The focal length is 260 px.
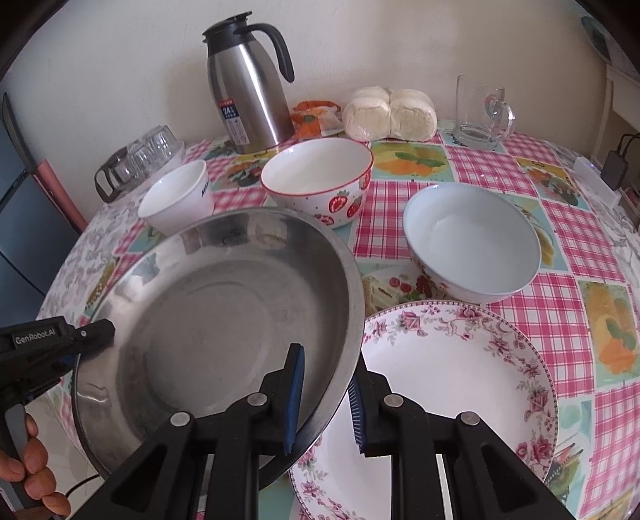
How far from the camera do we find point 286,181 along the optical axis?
0.276 m

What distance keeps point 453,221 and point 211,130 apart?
65.3cm

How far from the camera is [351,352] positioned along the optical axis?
0.099m

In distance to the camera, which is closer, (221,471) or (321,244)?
(221,471)

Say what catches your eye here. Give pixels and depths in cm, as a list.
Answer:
- steel plate [217,307]: 18.5 cm
- floral plate [453,390]: 13.9 cm

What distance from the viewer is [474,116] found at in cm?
31.8

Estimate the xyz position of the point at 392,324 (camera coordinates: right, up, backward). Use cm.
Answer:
(5.0, -4.4, -16.5)

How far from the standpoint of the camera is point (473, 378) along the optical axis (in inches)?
5.48

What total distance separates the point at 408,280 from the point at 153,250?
0.774 feet

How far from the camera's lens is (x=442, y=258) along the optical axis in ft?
0.607

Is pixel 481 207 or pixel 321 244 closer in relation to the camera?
pixel 321 244

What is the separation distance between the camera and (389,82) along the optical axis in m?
0.423

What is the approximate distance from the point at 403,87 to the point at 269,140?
0.301 metres

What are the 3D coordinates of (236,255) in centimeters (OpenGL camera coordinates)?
(-7.0, 0.5, -20.8)

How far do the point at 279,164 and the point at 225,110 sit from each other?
22.9cm

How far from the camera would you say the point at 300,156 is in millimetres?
278

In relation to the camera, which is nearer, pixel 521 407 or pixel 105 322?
pixel 521 407

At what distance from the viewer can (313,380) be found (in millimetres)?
133
